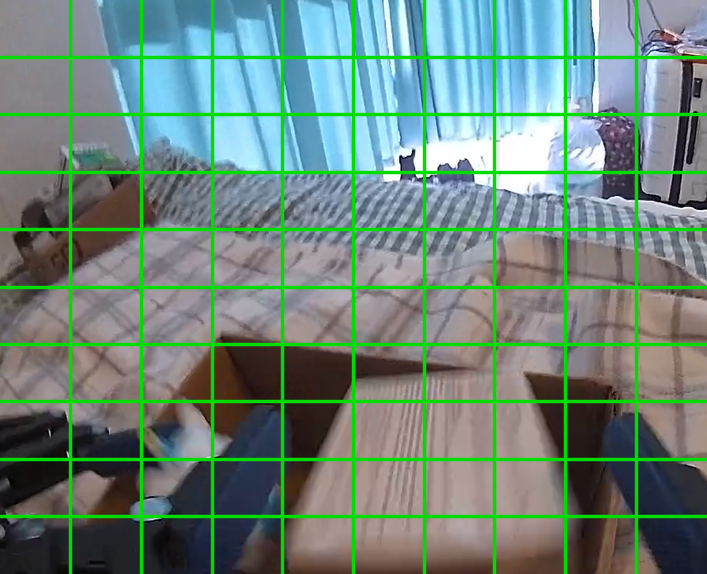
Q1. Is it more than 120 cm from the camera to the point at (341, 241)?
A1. Nope

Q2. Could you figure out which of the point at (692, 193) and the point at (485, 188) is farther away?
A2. The point at (692, 193)

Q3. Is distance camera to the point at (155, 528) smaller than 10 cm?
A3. Yep

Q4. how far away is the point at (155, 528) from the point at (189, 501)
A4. Approx. 1.0 cm

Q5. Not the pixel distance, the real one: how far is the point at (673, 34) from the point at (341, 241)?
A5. Approx. 178.8 cm

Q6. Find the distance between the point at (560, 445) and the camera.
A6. Approx. 20.7 cm

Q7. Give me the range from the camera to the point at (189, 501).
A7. Approx. 8.0 cm

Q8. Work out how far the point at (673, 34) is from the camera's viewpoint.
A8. Approx. 136.8 cm

